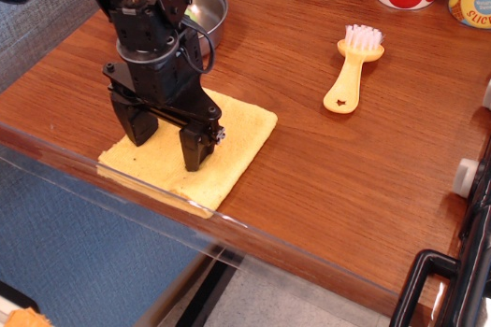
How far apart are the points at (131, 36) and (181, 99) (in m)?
0.060
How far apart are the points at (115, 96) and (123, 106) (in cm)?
1.0
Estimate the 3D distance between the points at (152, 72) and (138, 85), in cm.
2.7
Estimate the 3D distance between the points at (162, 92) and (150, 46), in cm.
3.8
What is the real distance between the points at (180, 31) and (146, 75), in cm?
3.7
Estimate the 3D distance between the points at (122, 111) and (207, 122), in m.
0.071
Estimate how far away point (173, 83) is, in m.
0.393
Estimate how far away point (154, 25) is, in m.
0.351
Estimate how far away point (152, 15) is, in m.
0.346
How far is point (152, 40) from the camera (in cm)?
35.8
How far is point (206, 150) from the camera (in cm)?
43.3
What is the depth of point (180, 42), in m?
0.384
